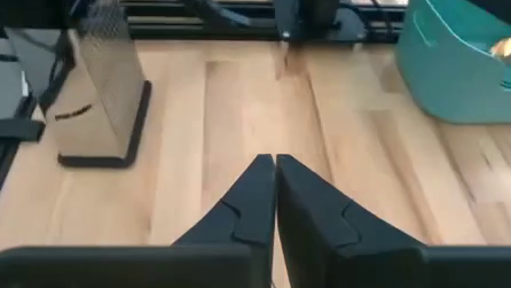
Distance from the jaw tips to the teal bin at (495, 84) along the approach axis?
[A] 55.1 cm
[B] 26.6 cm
B
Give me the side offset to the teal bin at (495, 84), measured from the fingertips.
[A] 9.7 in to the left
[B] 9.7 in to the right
B
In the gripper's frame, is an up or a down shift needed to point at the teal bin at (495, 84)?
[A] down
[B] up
A
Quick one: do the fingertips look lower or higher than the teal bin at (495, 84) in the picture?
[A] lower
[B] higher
A
